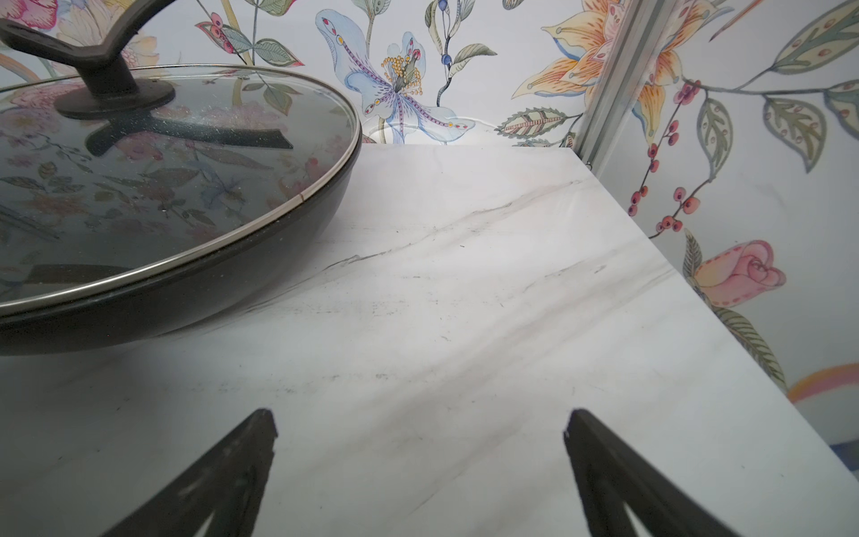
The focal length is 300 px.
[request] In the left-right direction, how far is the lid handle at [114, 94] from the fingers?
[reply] 0.185 metres to the left.
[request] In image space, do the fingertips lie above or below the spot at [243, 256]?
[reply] Below.
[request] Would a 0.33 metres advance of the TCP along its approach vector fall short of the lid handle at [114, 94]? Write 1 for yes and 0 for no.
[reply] 0
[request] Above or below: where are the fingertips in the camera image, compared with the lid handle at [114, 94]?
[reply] Below.
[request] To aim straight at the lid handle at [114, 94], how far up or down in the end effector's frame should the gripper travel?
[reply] 0.089 metres up.
